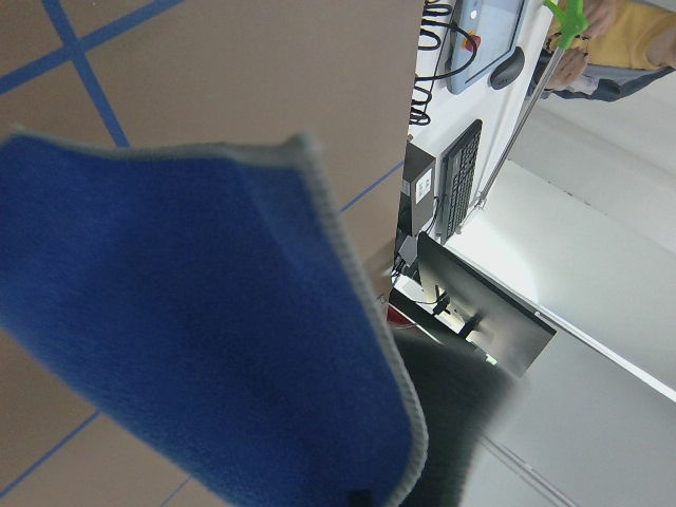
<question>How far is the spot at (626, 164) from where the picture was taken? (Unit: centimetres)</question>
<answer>Roughly 226.0 cm from the viewpoint.</answer>
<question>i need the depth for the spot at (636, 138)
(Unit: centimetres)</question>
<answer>219.5 cm.</answer>
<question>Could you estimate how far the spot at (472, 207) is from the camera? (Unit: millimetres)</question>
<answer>Depth: 1624 mm.</answer>
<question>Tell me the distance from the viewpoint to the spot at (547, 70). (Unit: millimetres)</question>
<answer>Roughly 1191 mm from the viewpoint.</answer>
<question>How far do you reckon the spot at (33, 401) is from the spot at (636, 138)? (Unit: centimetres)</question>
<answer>It comes to 245.7 cm.</answer>
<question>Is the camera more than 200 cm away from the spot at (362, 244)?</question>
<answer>nope</answer>
